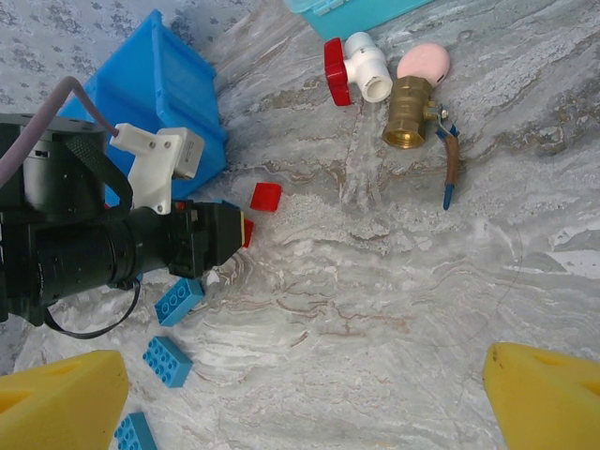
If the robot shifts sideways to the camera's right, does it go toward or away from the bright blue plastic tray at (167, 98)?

Away from.

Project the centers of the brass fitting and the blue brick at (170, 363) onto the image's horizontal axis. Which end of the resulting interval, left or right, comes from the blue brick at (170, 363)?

Left.

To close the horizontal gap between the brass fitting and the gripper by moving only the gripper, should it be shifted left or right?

Right.

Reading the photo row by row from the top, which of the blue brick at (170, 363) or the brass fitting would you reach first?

The brass fitting.

